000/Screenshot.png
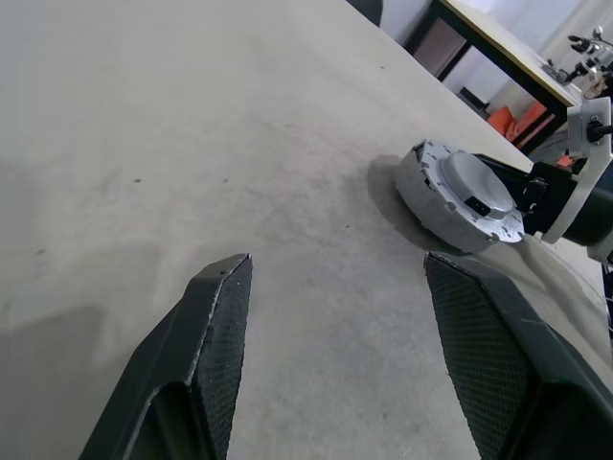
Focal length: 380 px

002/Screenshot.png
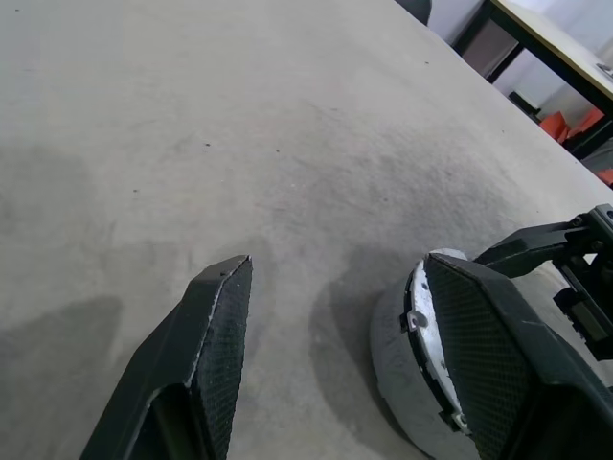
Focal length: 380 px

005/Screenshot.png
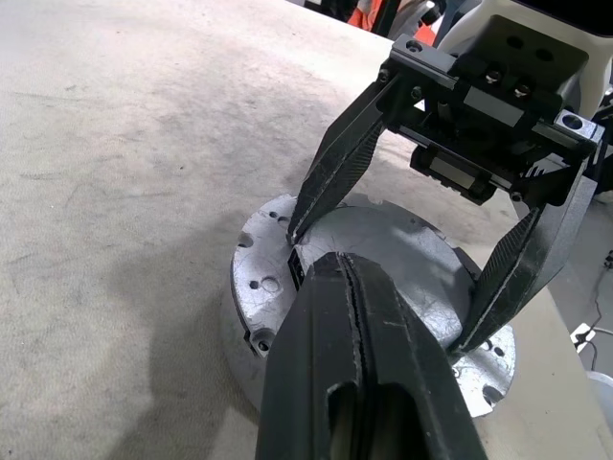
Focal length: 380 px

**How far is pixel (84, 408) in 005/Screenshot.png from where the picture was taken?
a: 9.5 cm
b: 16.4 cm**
a

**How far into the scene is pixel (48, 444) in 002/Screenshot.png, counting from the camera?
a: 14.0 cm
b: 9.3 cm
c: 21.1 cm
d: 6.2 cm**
b

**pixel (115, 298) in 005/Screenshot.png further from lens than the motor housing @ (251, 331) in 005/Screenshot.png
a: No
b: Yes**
b

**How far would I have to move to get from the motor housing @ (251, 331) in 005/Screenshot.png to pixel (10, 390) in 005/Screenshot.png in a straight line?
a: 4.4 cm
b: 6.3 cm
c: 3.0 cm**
b

